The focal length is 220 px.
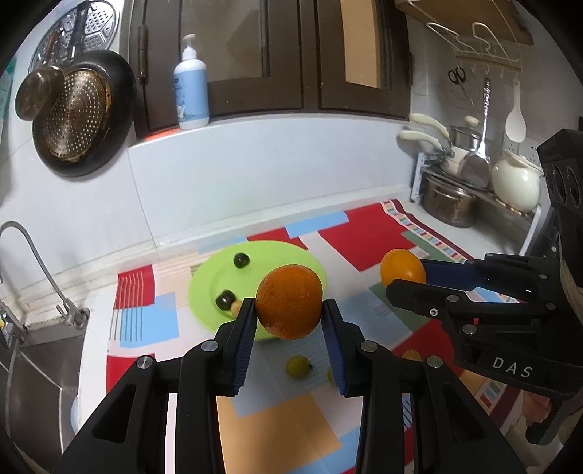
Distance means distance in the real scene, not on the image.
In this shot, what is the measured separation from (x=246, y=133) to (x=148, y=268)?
1.045ft

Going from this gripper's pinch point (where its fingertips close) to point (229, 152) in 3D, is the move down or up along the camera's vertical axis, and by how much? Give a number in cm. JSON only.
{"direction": "up", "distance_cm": 20.6}

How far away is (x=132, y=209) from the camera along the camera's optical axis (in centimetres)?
33.7

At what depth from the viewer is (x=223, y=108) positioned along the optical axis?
1.226ft

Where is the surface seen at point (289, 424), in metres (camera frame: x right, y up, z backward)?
(0.001, -0.188, -0.183)

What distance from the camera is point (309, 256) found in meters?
0.391

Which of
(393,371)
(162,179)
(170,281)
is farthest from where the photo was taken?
(170,281)

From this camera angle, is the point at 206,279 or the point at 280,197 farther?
the point at 280,197

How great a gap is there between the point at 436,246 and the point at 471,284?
0.387m

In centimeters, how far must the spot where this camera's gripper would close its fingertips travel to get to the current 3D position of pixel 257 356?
16.8

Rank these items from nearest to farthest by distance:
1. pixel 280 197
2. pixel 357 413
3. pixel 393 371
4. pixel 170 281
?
pixel 393 371 → pixel 357 413 → pixel 170 281 → pixel 280 197

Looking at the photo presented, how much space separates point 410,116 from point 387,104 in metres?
0.119

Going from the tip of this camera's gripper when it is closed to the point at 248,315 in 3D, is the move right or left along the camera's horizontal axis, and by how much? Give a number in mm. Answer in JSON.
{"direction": "left", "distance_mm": 19}

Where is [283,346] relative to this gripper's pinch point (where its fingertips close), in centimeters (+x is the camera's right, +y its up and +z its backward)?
(-0.7, -9.3, -13.8)

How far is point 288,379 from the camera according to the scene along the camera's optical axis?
23.0cm

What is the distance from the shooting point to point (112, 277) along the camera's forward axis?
0.358 m

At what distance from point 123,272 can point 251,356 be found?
31.9 cm

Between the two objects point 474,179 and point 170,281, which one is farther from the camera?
point 474,179

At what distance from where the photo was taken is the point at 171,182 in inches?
13.77

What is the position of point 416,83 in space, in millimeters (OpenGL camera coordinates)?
(400, 514, -473)

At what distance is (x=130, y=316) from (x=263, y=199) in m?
0.341

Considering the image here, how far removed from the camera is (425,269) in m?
0.142

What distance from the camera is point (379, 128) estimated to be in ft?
1.539

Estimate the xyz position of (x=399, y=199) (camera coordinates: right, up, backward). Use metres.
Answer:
(0.333, 0.144, -0.607)

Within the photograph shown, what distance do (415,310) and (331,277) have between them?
0.260 m

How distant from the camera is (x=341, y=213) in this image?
52.6 centimetres

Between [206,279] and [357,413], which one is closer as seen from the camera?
[357,413]
